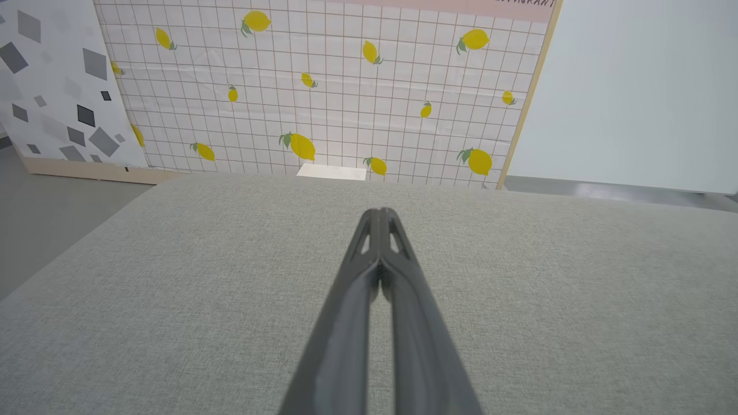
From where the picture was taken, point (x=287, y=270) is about 26 cm away.
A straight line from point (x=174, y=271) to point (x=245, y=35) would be 73 cm long.
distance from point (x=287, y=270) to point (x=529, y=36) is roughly 85 cm
